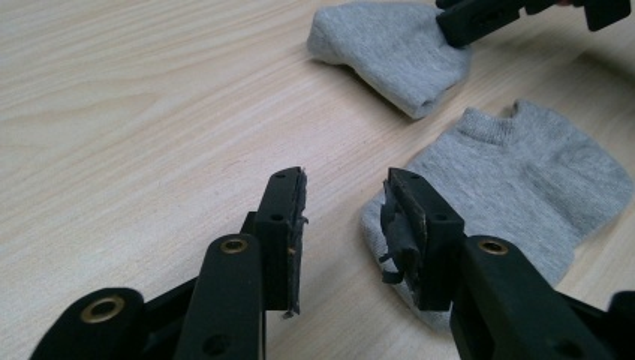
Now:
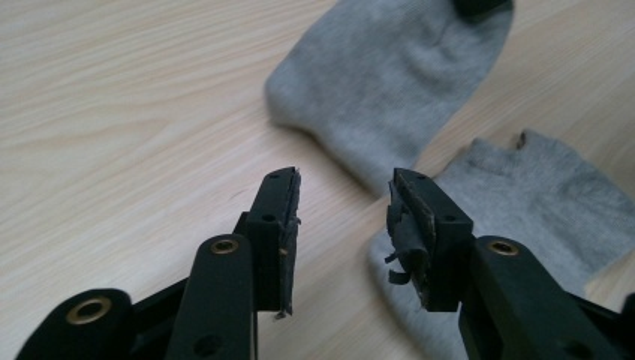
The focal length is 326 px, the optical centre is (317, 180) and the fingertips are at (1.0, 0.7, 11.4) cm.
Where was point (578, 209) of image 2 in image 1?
[569, 175]
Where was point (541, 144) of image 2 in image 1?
[533, 113]
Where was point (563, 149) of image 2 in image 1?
[556, 118]
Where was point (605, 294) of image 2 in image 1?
[594, 257]
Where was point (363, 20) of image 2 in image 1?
out of view
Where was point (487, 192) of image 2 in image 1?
[479, 160]
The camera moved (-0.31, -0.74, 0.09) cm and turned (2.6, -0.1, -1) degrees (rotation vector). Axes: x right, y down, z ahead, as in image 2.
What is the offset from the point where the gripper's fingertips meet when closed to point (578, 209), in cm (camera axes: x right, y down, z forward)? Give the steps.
Match in image 1: (569, 175)
Lens distortion: small
With the camera's turn undone = (569, 175) rotated by (-2.6, 0.1, 1) degrees = (570, 194)
Disparity in y = 194 - 209 = -15 px
Pixels from centre = 194 - 180 = 14 px
Depth = (focal length * move down - pixels from centre * move ahead) / disparity = (326 * (-0.74) - 14 * 0.09) / (-15) = (-241.24 - 1.26) / (-15) = -242.5 / (-15) = 16.2 cm
Right of the camera = (x - centre x) * depth / focal length = (578 - 317) * 16.2 / 326 = 13.0 cm
Down from the camera = (y - centre y) * depth / focal length = (209 - 180) * 16.2 / 326 = 1.4 cm
From the fingertips = (right, down, depth) - fingertips = (13.0, 1.4, 16.2) - (1.0, 0.7, 11.4) = (12.0, 0.7, 4.8) cm
Between the fingers? no
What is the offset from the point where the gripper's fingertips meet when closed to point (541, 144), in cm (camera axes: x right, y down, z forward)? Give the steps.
Match in image 1: (533, 113)
Lens distortion: small, but the shift is too small to rely on once the turn is undone
Depth by eye ~ 18.0 cm
Right of the camera = (x - centre x) * depth / focal length = (541 - 317) * 18.0 / 326 = 12.4 cm
Down from the camera = (y - centre y) * depth / focal length = (144 - 180) * 18.0 / 326 = -2.0 cm
From the fingertips = (right, down, depth) - fingertips = (12.4, -2.0, 18.0) - (1.0, 0.7, 11.4) = (11.4, -2.7, 6.6) cm
Between the fingers? no
